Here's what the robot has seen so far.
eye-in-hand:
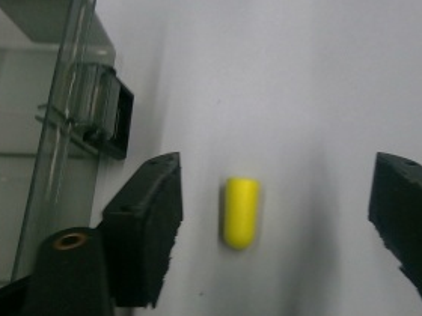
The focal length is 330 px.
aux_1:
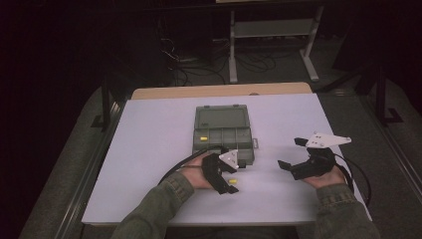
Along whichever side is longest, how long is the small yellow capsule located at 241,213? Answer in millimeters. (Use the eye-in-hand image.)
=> 25 mm
